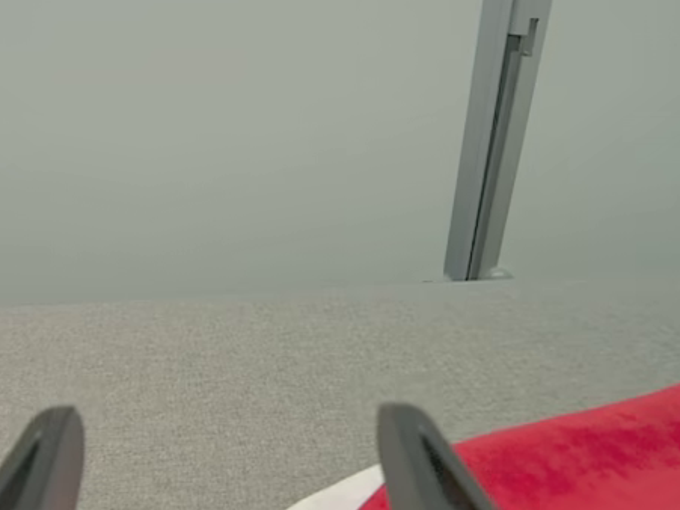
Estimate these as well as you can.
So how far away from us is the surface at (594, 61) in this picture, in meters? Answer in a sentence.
I'd say 0.797 m.

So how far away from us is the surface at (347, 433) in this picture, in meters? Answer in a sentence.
I'd say 0.344 m.

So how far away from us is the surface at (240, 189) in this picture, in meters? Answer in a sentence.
I'd say 0.762 m.

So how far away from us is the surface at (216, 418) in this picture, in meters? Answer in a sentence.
I'd say 0.351 m.

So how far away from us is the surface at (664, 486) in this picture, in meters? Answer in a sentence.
I'd say 0.259 m.

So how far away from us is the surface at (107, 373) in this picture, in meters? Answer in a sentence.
I'd say 0.389 m.

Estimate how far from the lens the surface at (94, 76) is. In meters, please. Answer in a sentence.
I'd estimate 0.690 m.

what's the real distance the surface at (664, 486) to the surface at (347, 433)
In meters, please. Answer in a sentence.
That's roughly 0.138 m.

